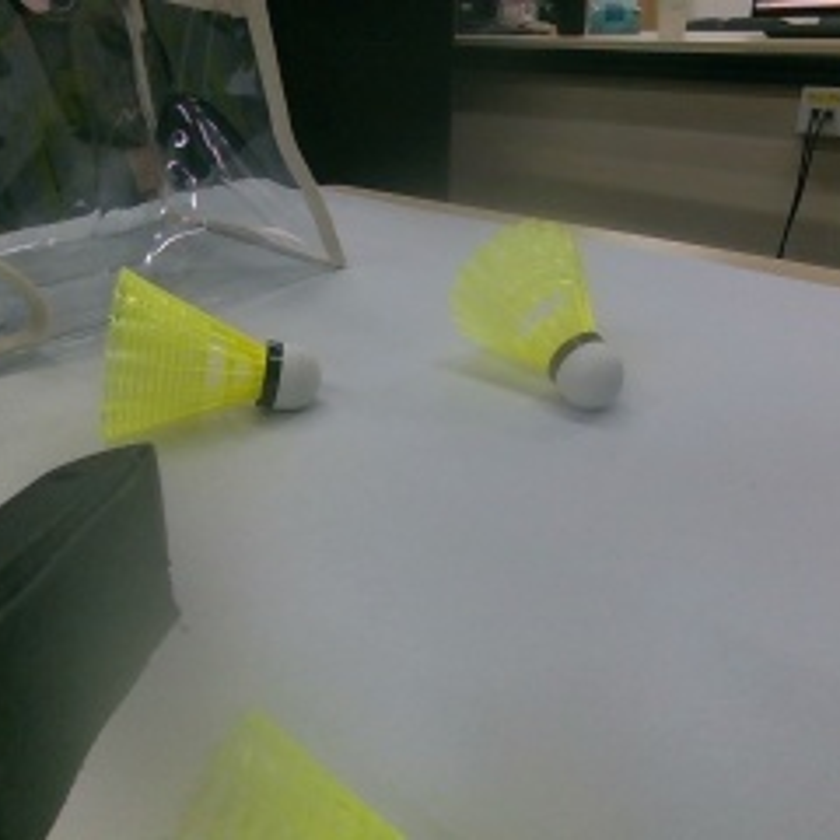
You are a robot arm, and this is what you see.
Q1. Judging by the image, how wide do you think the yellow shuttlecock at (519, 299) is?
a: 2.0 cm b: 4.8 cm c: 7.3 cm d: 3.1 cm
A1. b: 4.8 cm

